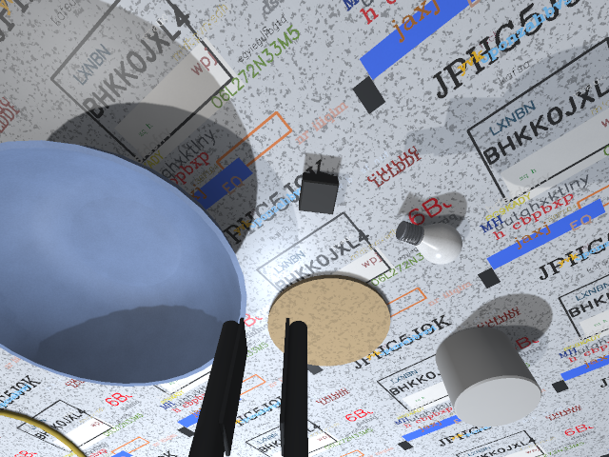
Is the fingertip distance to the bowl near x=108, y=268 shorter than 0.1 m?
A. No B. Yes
A.
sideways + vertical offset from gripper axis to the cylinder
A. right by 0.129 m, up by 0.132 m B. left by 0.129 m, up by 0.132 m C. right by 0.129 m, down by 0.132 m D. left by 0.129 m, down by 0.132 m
C.
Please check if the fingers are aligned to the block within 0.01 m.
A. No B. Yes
A.
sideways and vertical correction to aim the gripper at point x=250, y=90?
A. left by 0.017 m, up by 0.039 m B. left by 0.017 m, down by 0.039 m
A.
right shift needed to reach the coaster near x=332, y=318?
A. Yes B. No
A.
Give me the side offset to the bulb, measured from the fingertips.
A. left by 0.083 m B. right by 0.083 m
B.
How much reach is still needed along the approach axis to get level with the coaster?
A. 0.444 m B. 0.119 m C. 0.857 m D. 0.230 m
B.
